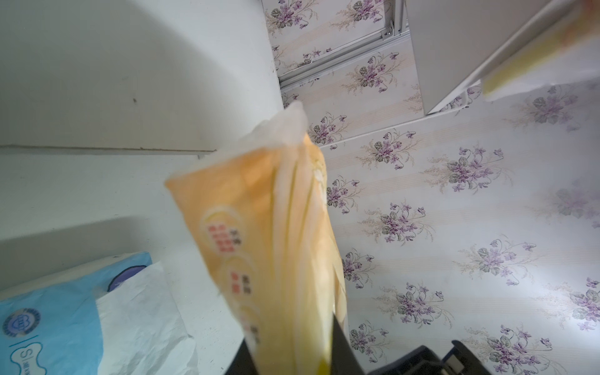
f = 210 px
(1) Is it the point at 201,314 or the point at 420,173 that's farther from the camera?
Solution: the point at 420,173
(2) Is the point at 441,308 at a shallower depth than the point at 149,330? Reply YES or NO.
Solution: NO
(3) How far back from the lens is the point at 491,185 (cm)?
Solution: 56.4 centimeters
